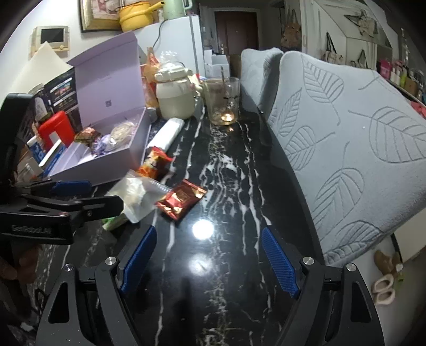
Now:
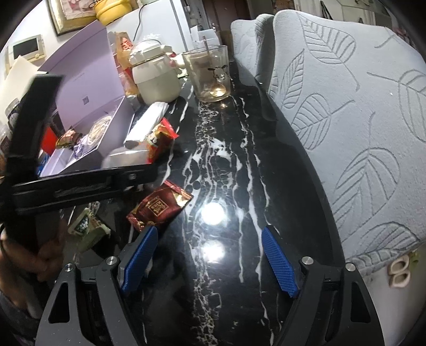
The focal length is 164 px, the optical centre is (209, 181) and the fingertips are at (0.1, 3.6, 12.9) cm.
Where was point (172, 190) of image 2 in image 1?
[191, 187]
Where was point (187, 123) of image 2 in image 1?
[200, 139]
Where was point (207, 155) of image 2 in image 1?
[219, 167]
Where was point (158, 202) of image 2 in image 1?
[182, 194]
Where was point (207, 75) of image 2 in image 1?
[219, 101]
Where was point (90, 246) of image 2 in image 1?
[111, 229]
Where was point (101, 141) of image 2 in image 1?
[131, 143]
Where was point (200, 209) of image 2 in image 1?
[213, 203]
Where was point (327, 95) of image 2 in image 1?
[315, 127]
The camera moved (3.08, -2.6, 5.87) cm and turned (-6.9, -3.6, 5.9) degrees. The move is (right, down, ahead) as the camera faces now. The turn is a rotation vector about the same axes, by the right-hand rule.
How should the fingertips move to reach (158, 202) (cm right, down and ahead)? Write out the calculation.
Match in image 1: (182, 194)
Lens distortion: small
With the camera's turn undone = (182, 194) rotated by (6.9, 3.6, -5.9) degrees = (193, 176)
Parallax in x = 193 - 158 = 35 px
Pixels from centre = 193 - 209 = -16 px
Depth = (focal length * move right - pixels from centre * move ahead) / parallax = (164 * 3.08 - (-16) * 5.87) / 35 = (505.12 - (-93.92)) / 35 = 599.04 / 35 = 17.1 cm
Right of the camera ~ -5.6 cm
Down from the camera ~ 2.3 cm
Offset = (right, down, depth) - fingertips = (-5.6, 2.3, 17.1) - (0.1, 3.6, 12.9) = (-5.7, -1.3, 4.2) cm
If I closed now, would that point be between the fingertips? no
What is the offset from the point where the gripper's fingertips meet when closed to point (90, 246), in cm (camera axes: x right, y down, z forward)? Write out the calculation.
Match in image 1: (111, 229)
Lens distortion: too large to triangulate
Depth ~ 14.4 cm
Right of the camera ~ -14.1 cm
Down from the camera ~ 7.7 cm
Offset = (right, down, depth) - fingertips = (-14.1, 7.7, 14.4) - (0.1, 3.6, 12.9) = (-14.2, 4.1, 1.5) cm
If I closed now, would that point be between the fingertips? no
